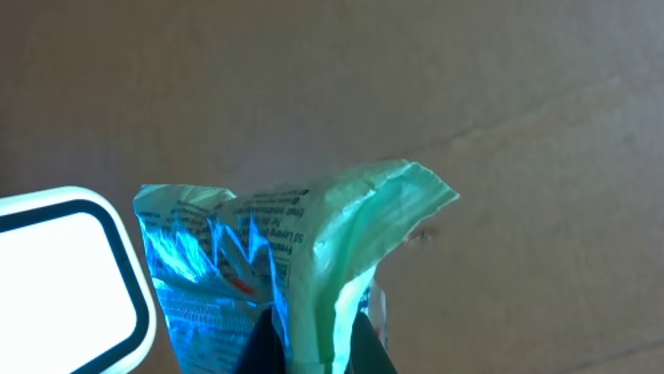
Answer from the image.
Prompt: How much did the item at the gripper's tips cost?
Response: Can't tell from the photo.

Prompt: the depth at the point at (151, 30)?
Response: 25.3 centimeters

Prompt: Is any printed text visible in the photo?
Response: Yes, there is.

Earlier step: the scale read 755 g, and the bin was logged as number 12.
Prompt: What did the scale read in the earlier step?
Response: The scale read 755 g.

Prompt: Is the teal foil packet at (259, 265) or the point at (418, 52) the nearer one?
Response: The teal foil packet at (259, 265)

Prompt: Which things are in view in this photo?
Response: A crumpled, shiny blue-green packet, dark gripper tips, a white rounded object with a dark border, and a brown surface are in view.

